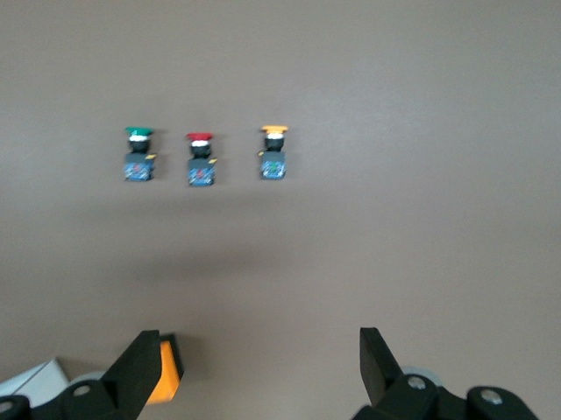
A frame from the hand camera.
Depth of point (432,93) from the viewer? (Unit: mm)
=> 511 millimetres.
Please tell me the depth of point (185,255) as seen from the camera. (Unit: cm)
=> 55.3 centimetres.
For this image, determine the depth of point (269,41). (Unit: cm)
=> 50.0 centimetres.
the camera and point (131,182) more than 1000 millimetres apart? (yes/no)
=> No.
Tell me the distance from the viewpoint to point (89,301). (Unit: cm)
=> 56.5 centimetres.
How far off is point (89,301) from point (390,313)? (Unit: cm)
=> 50.6 centimetres.
